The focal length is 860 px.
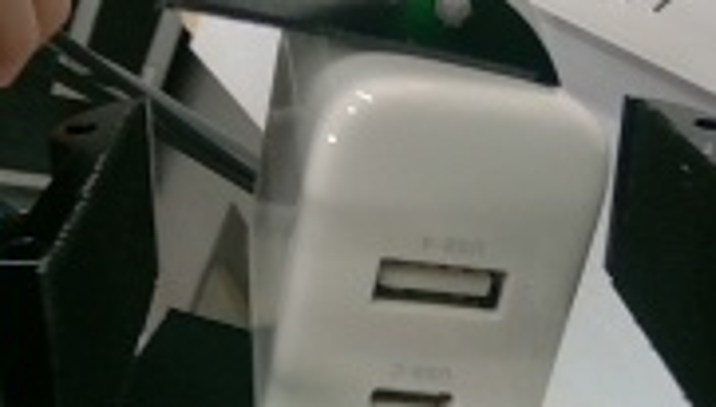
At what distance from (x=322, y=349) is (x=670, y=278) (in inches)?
2.16

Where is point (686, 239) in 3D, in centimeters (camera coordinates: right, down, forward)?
(3.8, 0.4, 10.3)

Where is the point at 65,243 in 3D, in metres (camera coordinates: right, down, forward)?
(-0.028, 0.004, 0.081)

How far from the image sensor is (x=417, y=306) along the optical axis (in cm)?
7.0

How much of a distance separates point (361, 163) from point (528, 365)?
23 millimetres

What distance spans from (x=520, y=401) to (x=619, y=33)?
0.198 metres

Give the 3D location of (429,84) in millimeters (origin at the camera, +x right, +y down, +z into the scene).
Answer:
(5, -9, 63)

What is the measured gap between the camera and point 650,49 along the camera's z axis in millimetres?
242

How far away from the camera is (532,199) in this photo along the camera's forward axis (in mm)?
67

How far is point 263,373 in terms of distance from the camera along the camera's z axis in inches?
3.03

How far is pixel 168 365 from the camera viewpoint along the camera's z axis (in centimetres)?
9.5

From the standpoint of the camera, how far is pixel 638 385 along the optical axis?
0.887 ft

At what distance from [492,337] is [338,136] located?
0.022m

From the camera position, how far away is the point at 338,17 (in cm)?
6.9

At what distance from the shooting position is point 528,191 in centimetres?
6.6

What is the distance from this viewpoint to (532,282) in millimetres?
70
